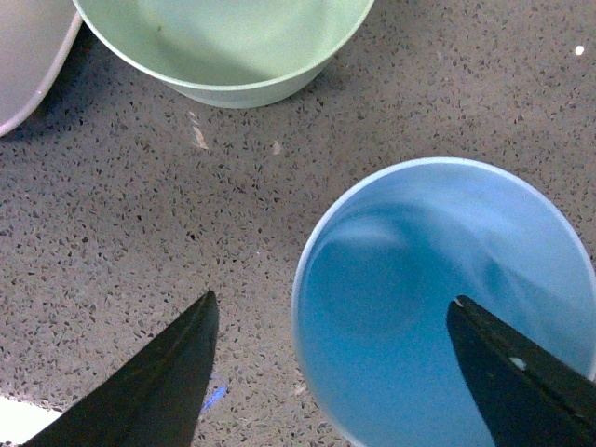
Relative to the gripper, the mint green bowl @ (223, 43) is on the left.
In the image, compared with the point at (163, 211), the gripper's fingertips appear lower.
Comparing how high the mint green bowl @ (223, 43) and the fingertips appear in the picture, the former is higher.
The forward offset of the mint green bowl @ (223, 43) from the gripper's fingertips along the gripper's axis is 12.1 centimeters.
